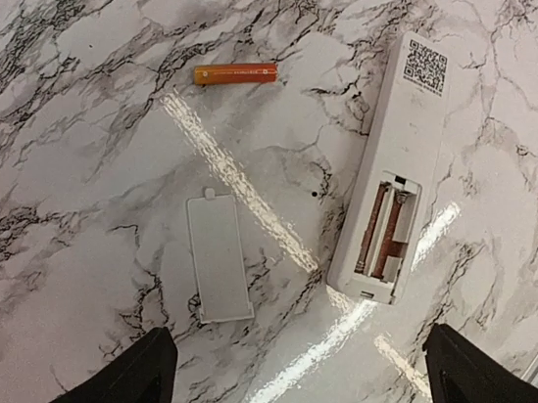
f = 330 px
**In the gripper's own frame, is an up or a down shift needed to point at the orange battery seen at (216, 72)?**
up

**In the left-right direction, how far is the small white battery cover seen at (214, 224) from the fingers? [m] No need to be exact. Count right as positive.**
-0.04

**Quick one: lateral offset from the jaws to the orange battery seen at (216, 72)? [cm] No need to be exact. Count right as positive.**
-4

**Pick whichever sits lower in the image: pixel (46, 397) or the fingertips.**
pixel (46, 397)

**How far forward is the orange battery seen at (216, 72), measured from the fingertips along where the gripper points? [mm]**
106

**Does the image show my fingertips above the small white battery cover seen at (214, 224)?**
no

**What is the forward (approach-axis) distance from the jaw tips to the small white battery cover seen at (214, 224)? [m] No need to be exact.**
0.07

